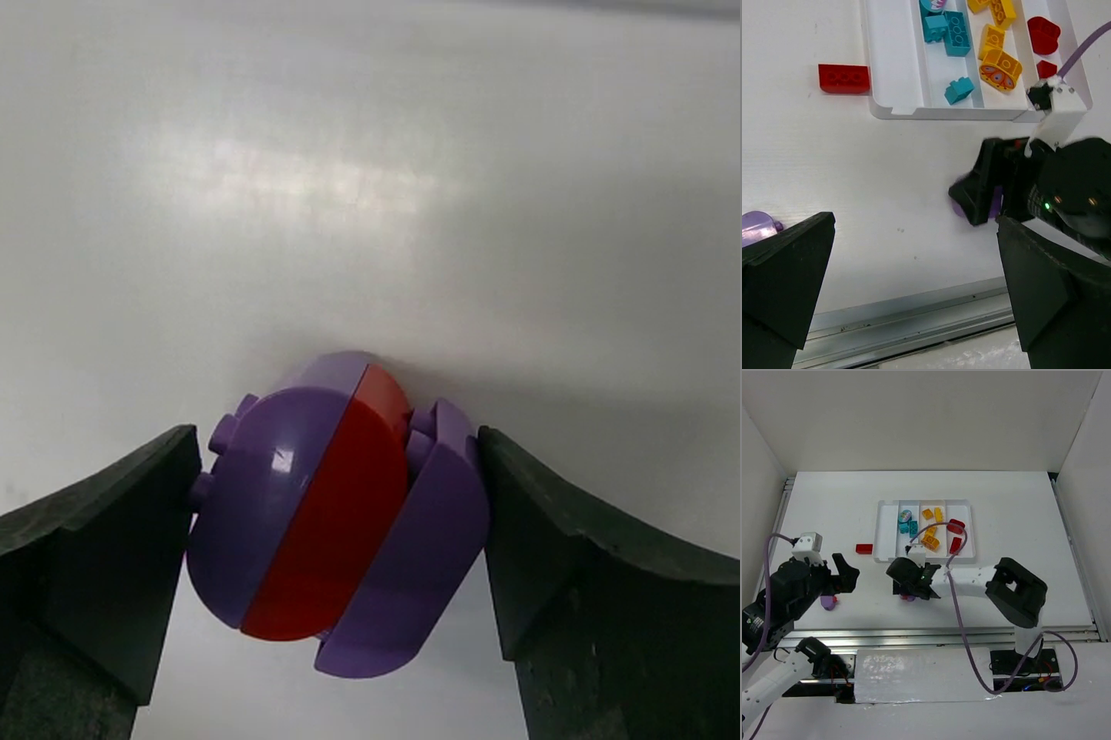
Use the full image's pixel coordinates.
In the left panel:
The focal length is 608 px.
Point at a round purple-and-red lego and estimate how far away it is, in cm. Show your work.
Pixel: (334, 517)
Opposite edges: (210, 439), (460, 583)
Size in the image = √((460 − 210)² + (583 − 439)²) = 289 px
Physical size ≈ 6.2 cm
Distance from the camera = focal length × physical size ÷ size in the image = 608 × 6.2 ÷ 289 = 13.0 cm
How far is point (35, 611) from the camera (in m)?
0.076
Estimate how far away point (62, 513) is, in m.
0.090
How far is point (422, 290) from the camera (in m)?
0.152
